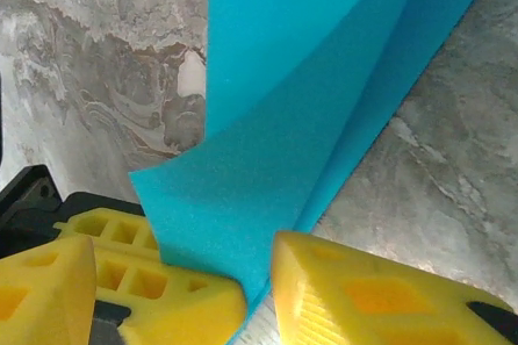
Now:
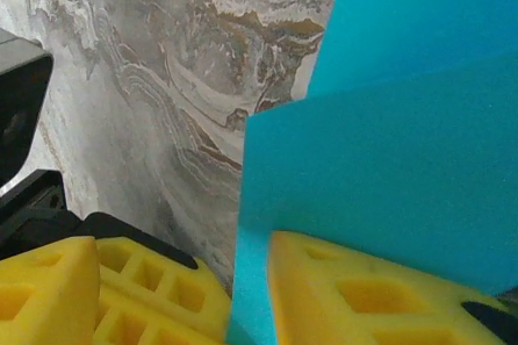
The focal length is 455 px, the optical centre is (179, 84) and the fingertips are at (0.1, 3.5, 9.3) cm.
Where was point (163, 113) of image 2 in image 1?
[113, 132]
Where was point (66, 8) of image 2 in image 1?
[43, 73]
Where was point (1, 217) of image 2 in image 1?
out of view
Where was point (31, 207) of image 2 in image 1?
[23, 200]
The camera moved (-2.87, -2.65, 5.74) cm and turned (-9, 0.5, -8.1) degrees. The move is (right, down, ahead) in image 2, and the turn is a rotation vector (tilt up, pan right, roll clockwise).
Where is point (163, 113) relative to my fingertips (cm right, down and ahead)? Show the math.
In image 1: (113, 132)
Lens distortion: small
Without the rotation = (113, 132) rotated by (9, -0.5, 8.1) degrees = (108, 51)
Disparity in y = 51 − 113 = -62 px
Pixels from centre = 51 − 84 = -33 px
Depth = (focal length × move down − pixels from centre × move ahead) / disparity = (455 × (-2.65) − (-33) × 5.74) / (-62) = (-1205.75 − (-189.42)) / (-62) = -1016.33 / (-62) = 16.4 cm
Right of the camera = (x − centre x) × depth / focal length = (163 − 179) × 16.4 / 455 = -0.6 cm
Down from the camera = (y − centre y) × depth / focal length = (113 − 84) × 16.4 / 455 = 1.0 cm
Offset = (right, down, depth) − fingertips = (-0.6, 1.0, 16.4) − (0.1, 3.5, 9.3) = (-0.7, -2.5, 7.1) cm
Would the fingertips close on that exact spot? no
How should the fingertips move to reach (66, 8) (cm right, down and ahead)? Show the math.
In image 1: (43, 73)
Lens distortion: small
Without the rotation = (43, 73) rotated by (9, -0.5, 8.1) degrees = (44, -19)
Disparity in y = -19 − 8 = -27 px
Pixels from centre = -19 − 84 = -103 px
Depth = (focal length × move down − pixels from centre × move ahead) / disparity = (455 × (-2.65) − (-103) × 5.74) / (-27) = (-1205.75 − (-591.22)) / (-27) = -614.53 / (-27) = 22.8 cm
Right of the camera = (x − centre x) × depth / focal length = (66 − 179) × 22.8 / 455 = -5.7 cm
Down from the camera = (y − centre y) × depth / focal length = (8 − 84) × 22.8 / 455 = -3.8 cm
Offset = (right, down, depth) − fingertips = (-5.7, -3.8, 22.8) − (0.1, 3.5, 9.3) = (-5.8, -7.3, 13.5) cm
Would the fingertips close on that exact spot? no
